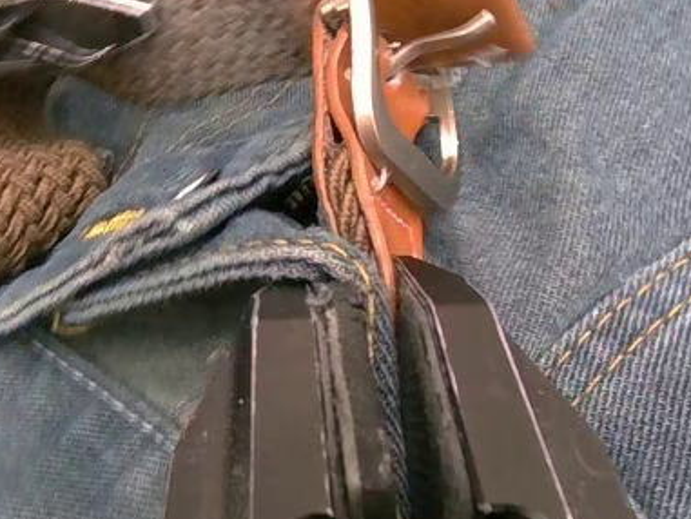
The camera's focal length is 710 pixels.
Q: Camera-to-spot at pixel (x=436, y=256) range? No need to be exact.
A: About 128 mm.
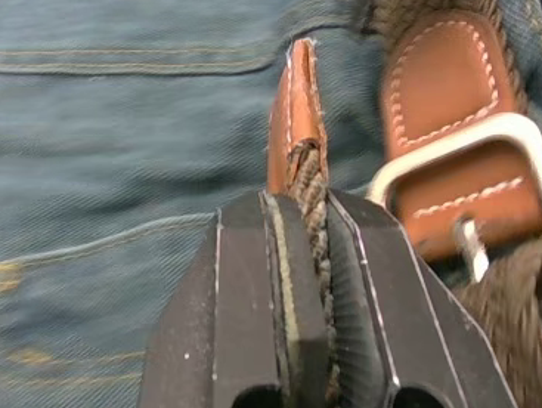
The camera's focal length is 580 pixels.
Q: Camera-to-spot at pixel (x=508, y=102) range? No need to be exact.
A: About 121 mm.
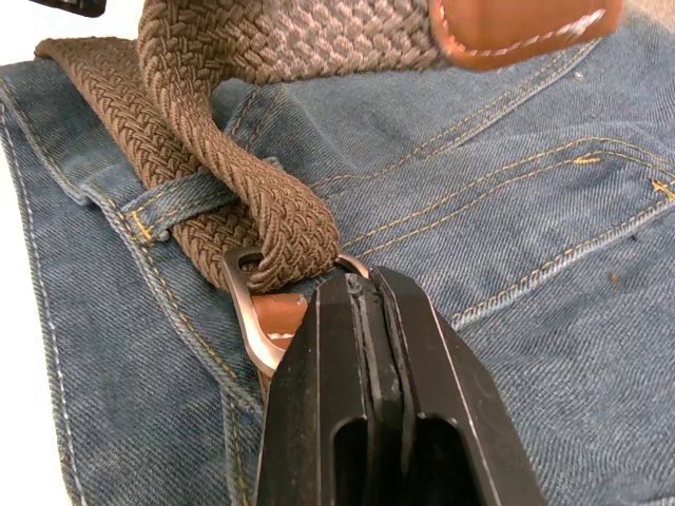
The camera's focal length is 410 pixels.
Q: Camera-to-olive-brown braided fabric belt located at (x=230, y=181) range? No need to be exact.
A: About 100 mm.
